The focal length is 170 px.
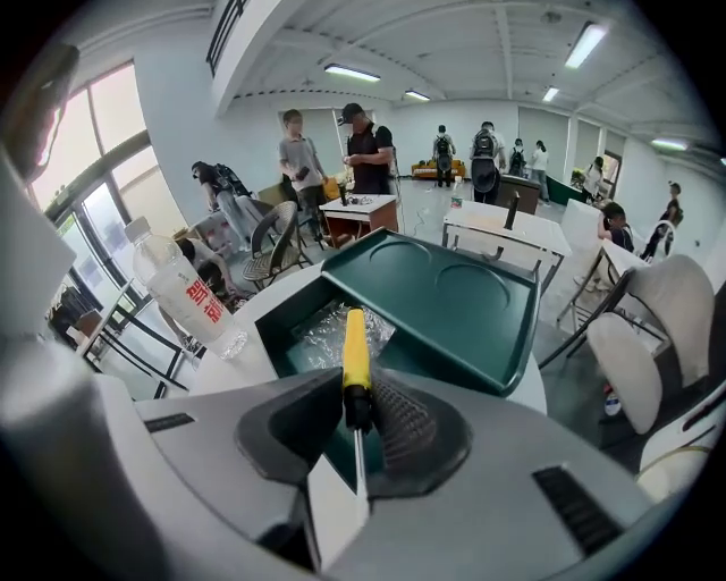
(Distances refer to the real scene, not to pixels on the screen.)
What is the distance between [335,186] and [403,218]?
1855 mm

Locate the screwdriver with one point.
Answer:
[354,342]

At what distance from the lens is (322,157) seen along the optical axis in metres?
3.782

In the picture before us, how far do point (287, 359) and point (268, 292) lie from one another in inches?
7.20

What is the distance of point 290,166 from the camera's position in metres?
1.571

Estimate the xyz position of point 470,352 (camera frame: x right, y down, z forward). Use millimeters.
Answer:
(91, 55, 122)

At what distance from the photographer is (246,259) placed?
7.531 feet

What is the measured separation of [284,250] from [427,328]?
93.2 cm

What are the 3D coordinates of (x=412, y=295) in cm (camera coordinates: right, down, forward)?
(5.6, 1.1, 17.9)

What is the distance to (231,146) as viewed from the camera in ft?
7.156

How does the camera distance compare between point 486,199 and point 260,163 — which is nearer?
point 486,199

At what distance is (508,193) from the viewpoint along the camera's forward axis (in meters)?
1.971

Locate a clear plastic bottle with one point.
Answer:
[183, 294]

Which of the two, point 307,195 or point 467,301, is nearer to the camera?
point 467,301

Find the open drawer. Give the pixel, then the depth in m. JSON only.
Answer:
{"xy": [312, 330], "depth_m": 0.232}

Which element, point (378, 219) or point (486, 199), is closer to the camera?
point (378, 219)

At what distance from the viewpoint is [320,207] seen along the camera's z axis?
159.3cm

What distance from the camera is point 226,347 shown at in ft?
0.689

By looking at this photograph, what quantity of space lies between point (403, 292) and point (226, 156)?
4003 mm

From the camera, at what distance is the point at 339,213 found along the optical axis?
1483mm
